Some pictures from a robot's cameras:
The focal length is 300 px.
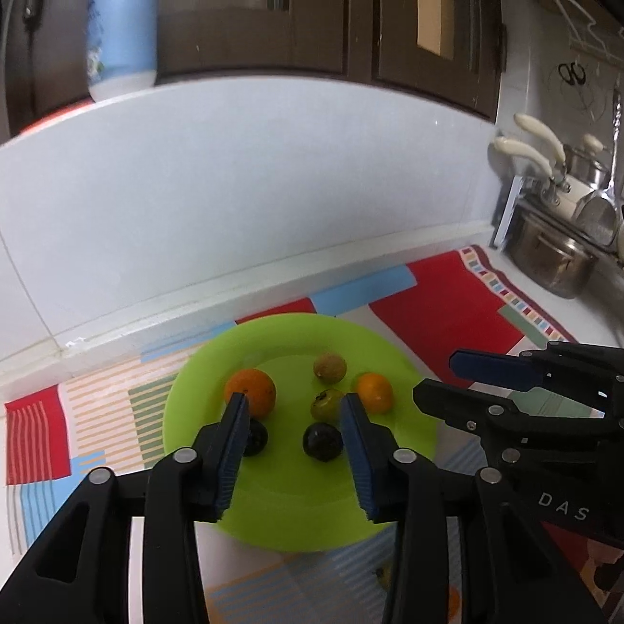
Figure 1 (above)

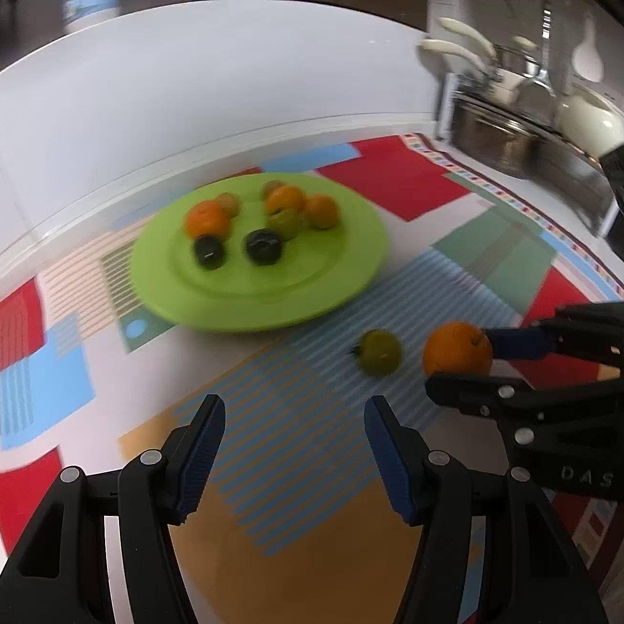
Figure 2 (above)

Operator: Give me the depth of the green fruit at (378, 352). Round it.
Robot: Depth: 16cm.
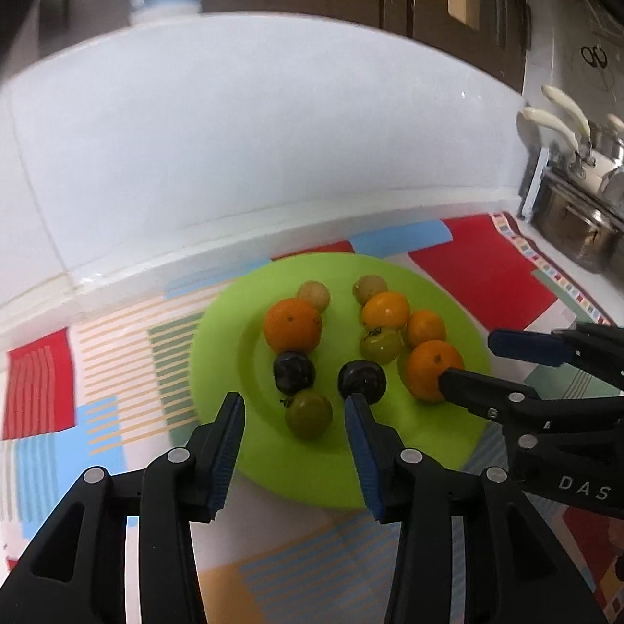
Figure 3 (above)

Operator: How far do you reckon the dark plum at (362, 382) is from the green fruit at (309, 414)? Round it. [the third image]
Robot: It comes to 4cm.
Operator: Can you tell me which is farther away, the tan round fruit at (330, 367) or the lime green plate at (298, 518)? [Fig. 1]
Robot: The tan round fruit is further.
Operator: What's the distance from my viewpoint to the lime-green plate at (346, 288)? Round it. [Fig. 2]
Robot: The camera is 19cm from the lime-green plate at (346, 288).
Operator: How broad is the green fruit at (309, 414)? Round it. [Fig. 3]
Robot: 3cm or so.
